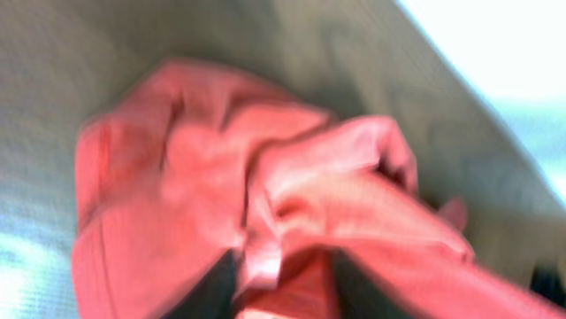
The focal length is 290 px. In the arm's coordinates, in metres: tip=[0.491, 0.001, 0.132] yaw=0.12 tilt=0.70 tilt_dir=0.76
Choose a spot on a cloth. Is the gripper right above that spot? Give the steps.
Cloth: at (223, 168)
Where the gripper would land: (184, 199)
Error right in the picture ≈ 0.025 m
Error up in the picture ≈ 0.021 m
Picture right, in the arm's axes = (cos(yaw), sin(yaw)) = (cos(0.12), sin(0.12)) = (0.993, 0.120)
Picture up, in the arm's axes = (-sin(yaw), cos(yaw)) = (-0.120, 0.993)
Move = error right · picture right + error up · picture up = 0.025 · (0.993, 0.120) + 0.021 · (-0.120, 0.993) = (0.022, 0.024) m
Goal = tip + move = (0.491, 0.001) + (0.022, 0.024) = (0.513, 0.025) m
Length of the move = √(0.022² + 0.024²) = 0.033 m
Lined up (within 0.02 m)? 0.033 ≥ 0.02, so no
